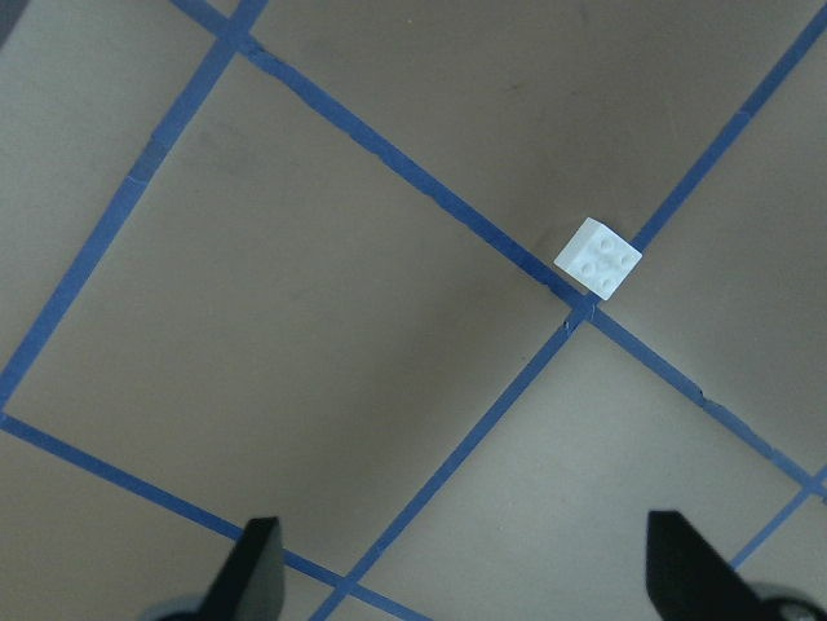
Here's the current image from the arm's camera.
Q1. How far left or right should I steer the arm to line up with the block in mm? No need to be exact. Just the number. Use signs: + is right.
A1. 85

Q2. Hand frame: the block's up/down offset from the tool axis in mm? No need to be exact. Just the number. Count down as positive.
A2. -67

Q3. How far does the hand need to go straight ahead to be even with the block in mm? No need to be exact. Just the number.
A3. 173

